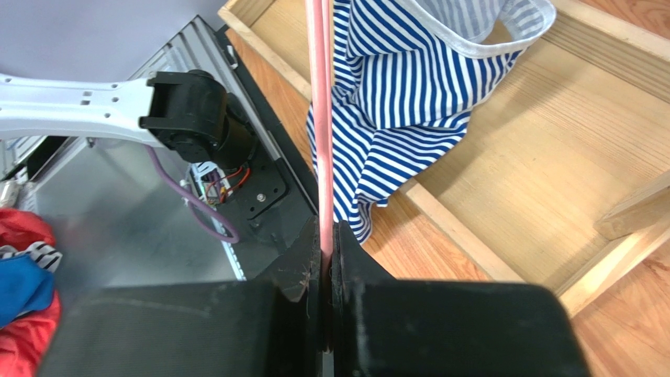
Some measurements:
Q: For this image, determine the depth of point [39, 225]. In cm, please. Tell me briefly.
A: 58.0 cm or so.
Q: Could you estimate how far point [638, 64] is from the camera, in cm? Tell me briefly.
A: Its depth is about 29.2 cm.
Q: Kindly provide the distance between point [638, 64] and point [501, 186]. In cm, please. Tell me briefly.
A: The distance is about 15.1 cm.
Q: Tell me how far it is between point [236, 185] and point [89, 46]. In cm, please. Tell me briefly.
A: Somewhere around 38.1 cm.
